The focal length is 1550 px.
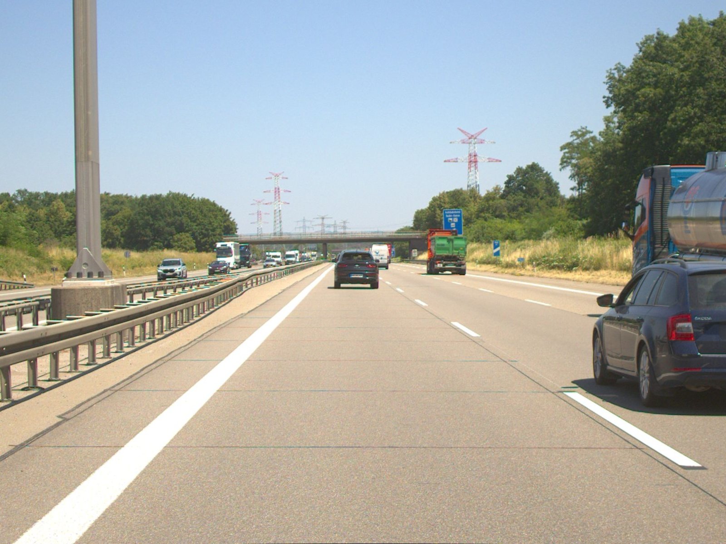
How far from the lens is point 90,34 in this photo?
26866mm

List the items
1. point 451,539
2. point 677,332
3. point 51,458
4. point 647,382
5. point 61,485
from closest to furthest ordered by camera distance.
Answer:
1. point 451,539
2. point 61,485
3. point 51,458
4. point 677,332
5. point 647,382

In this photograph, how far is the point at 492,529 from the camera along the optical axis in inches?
342

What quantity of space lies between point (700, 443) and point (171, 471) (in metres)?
4.46

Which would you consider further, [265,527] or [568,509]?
[568,509]

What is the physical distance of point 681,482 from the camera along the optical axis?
10.5 meters

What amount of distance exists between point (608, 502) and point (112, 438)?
472cm

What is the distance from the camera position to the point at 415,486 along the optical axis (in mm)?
10178

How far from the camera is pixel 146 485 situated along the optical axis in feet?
33.2

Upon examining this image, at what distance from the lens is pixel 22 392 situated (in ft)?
51.6

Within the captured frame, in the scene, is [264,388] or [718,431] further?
[264,388]

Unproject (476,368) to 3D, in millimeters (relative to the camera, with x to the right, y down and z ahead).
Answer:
(1502, 1273, 20537)

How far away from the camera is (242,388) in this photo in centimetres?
1743

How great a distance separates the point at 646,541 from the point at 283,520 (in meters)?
2.05

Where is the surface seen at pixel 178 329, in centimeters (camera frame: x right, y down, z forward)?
(-350, 108, 2943)

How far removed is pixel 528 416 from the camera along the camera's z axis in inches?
574

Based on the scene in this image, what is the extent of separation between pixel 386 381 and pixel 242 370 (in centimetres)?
236

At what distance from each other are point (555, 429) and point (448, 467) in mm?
2730

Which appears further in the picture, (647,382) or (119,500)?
(647,382)

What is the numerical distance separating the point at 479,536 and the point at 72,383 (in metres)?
10.4

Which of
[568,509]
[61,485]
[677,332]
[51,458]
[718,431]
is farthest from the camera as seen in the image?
[677,332]

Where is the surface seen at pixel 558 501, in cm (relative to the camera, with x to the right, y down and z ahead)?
(121, 141, 961)

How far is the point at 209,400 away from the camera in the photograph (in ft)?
52.3
